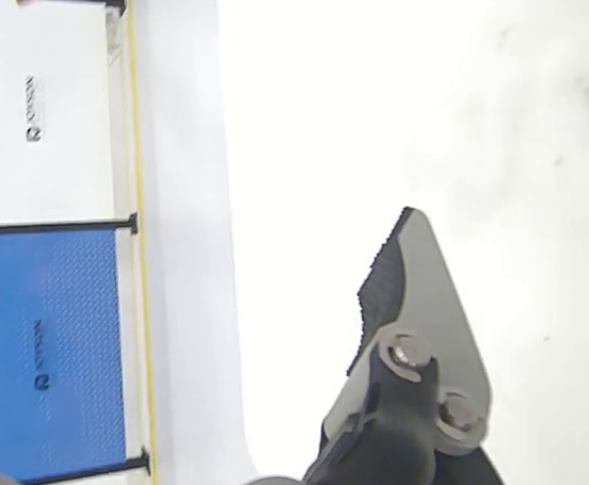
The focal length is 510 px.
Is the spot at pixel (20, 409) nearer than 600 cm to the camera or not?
yes
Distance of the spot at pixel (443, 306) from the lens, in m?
0.113 m
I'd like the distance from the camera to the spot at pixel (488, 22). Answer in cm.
35.1 cm
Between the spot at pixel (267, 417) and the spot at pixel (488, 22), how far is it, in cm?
43.1 cm
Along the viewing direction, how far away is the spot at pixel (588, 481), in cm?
33.1 cm
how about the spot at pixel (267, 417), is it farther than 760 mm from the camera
no
